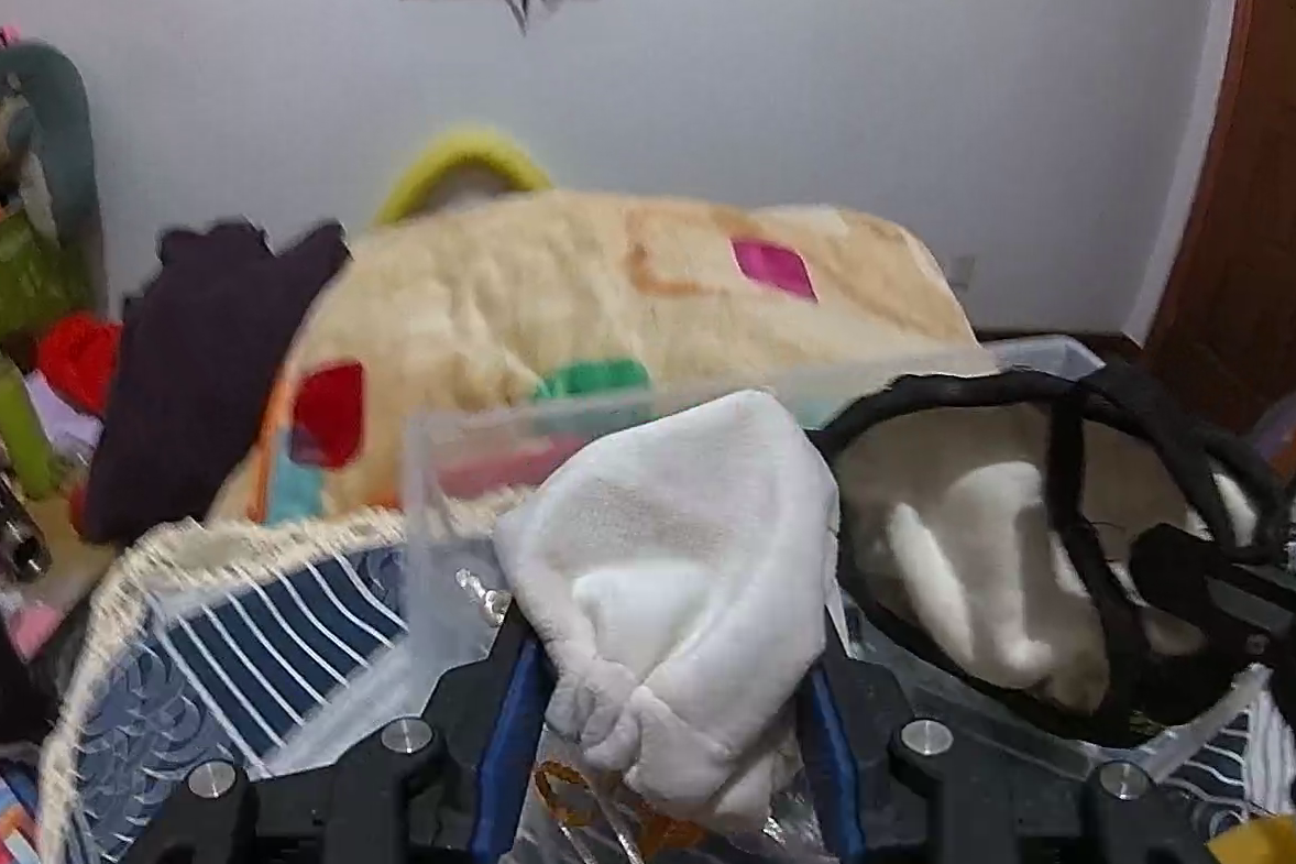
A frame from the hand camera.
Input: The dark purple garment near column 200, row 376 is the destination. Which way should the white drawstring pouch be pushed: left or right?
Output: left
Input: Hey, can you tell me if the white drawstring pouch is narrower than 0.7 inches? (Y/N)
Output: N
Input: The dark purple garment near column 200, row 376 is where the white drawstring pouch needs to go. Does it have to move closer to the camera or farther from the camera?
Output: farther
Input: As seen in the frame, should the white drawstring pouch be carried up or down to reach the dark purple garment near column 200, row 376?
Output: up
